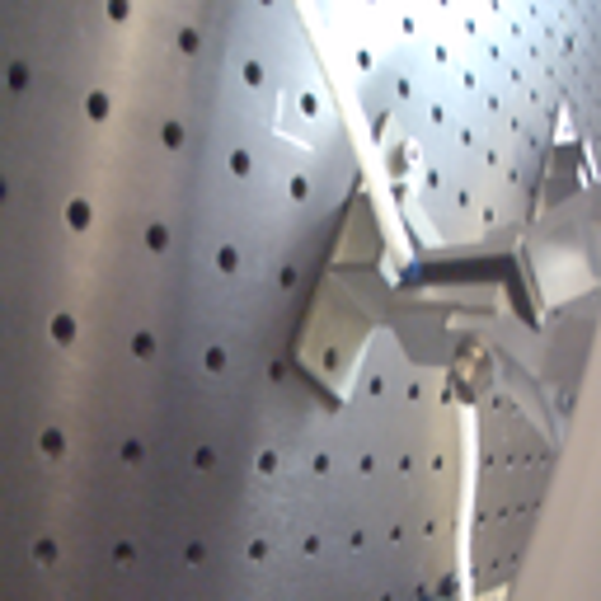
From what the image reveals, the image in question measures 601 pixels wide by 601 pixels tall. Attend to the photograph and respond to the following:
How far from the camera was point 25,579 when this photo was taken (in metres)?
0.118

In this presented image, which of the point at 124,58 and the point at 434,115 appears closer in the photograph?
the point at 124,58

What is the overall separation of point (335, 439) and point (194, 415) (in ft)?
0.197

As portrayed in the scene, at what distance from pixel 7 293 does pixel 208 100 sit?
7.6 centimetres

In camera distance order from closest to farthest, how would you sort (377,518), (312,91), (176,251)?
1. (176,251)
2. (312,91)
3. (377,518)

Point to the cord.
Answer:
(354, 119)

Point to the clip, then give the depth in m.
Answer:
[354, 293], 0.181 m

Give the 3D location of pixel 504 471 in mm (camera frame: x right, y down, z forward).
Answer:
(118, 74, 269)

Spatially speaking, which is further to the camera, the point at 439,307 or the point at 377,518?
the point at 377,518

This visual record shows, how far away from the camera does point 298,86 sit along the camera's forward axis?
0.567 feet

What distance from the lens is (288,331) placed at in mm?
173

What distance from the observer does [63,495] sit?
12.6cm

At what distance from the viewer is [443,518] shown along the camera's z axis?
23.2 cm

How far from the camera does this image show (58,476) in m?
0.125

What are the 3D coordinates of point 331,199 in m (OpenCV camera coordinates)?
(0.010, -0.029, 0.183)

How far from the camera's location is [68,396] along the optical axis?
0.127 meters

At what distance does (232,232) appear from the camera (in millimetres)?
158

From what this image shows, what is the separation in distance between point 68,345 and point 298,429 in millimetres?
84

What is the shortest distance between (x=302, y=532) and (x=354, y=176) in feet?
0.345
